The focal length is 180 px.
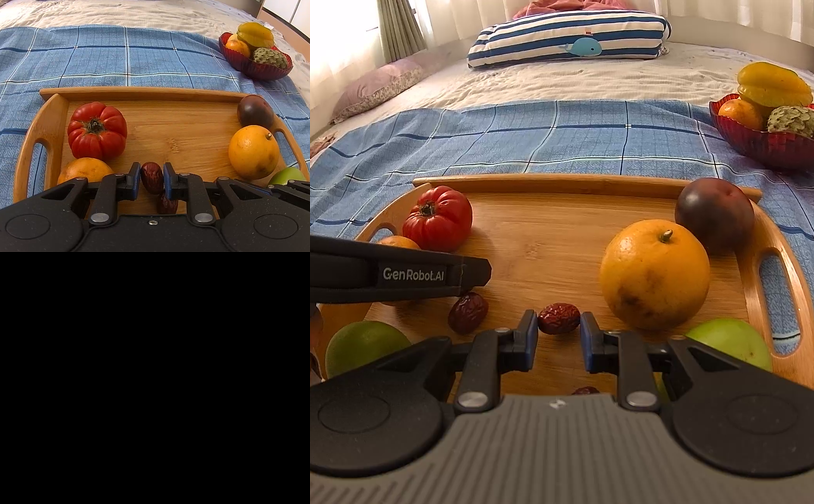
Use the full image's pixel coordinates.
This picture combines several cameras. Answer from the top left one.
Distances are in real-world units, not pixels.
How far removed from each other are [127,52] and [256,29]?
1.053ft

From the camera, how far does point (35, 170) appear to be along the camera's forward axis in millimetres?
150

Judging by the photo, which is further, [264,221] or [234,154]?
[234,154]

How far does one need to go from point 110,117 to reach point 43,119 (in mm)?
80

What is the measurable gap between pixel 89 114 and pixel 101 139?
0.03 m

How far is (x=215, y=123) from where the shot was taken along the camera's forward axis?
245 mm

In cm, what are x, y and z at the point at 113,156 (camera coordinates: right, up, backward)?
(-3.9, -2.8, -16.2)

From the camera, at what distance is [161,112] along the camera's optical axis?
9.34 inches

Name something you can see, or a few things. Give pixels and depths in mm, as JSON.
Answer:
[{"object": "bowl", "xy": [257, 67], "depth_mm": 337}, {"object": "tray", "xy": [177, 94], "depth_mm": 249}, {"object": "dried date", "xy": [152, 177], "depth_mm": 140}]

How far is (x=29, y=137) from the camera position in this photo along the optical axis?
143 millimetres

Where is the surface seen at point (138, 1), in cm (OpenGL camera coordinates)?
(-7.0, 54.8, -63.5)

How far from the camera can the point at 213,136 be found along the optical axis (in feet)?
0.75

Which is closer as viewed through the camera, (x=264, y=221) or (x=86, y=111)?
(x=264, y=221)

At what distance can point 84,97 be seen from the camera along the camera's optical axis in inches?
8.67

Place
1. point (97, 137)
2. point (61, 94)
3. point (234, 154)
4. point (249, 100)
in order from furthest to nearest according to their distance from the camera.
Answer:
point (249, 100)
point (61, 94)
point (234, 154)
point (97, 137)

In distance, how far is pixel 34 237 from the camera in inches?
1.60

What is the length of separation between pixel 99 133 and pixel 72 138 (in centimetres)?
2.7

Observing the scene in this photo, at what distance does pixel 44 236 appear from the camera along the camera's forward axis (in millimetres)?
42
